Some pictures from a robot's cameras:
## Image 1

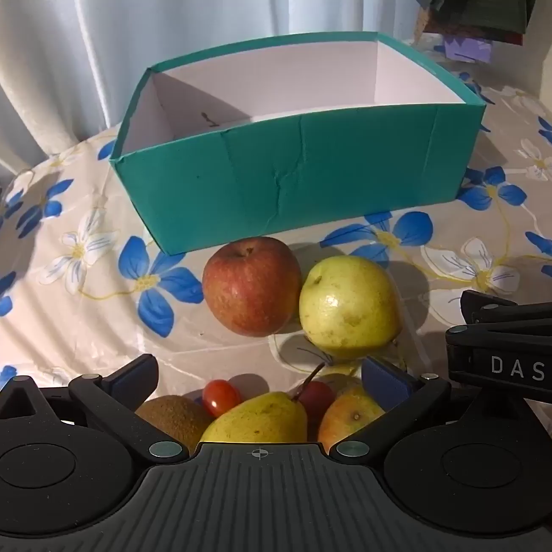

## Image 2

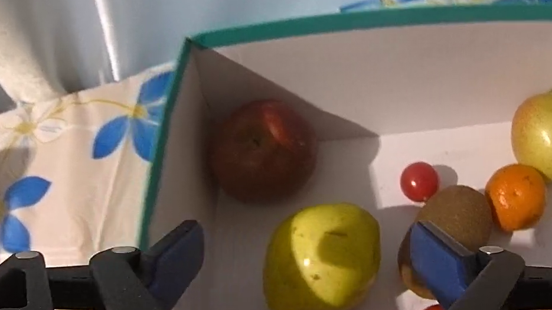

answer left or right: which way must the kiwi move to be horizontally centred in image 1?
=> Right
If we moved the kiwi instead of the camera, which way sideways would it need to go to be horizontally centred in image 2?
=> Left
